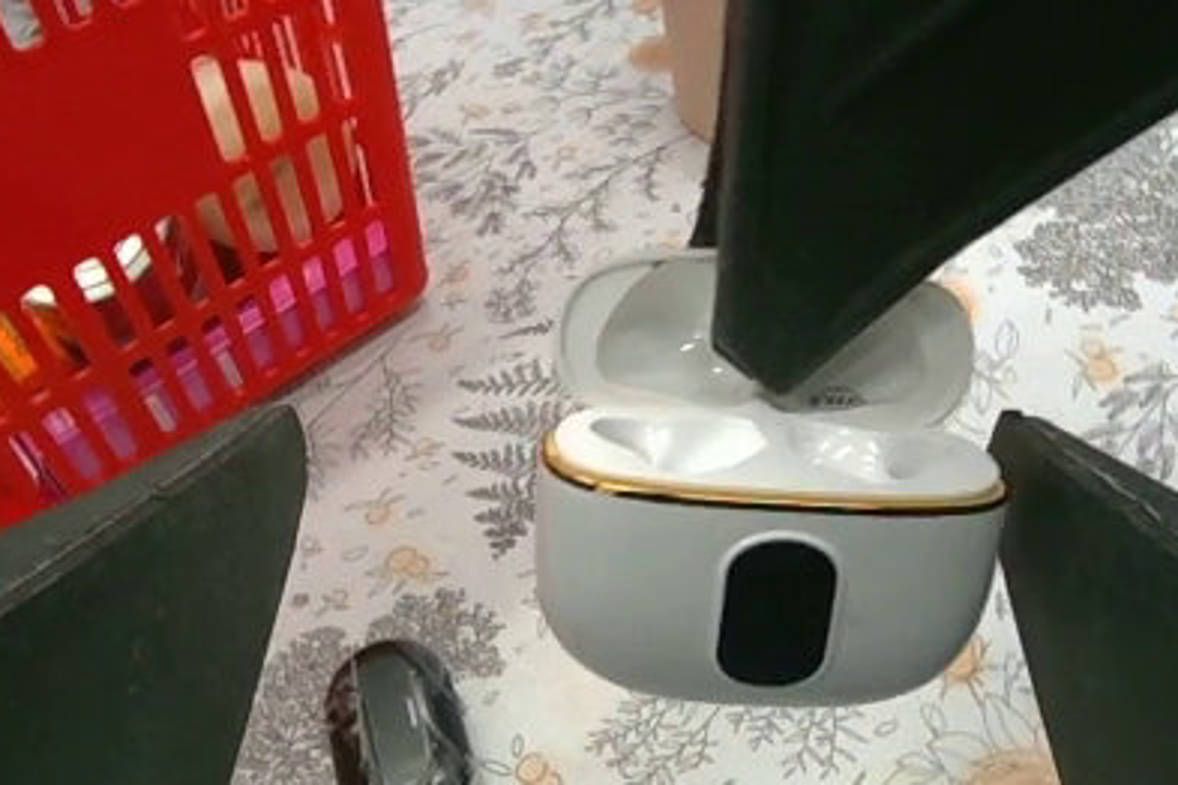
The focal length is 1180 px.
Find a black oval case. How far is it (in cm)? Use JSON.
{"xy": [400, 744], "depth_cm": 34.1}
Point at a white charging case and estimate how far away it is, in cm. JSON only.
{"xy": [756, 540], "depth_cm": 12.7}
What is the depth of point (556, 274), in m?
0.52
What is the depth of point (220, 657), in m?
0.12
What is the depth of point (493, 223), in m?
0.55
